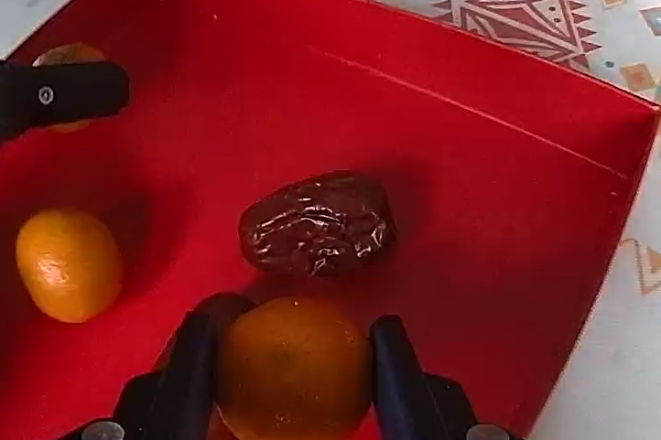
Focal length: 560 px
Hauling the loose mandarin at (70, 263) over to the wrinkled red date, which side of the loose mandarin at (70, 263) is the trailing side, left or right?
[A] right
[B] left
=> [B]
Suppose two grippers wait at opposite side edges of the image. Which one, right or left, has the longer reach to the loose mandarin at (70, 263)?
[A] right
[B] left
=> [A]
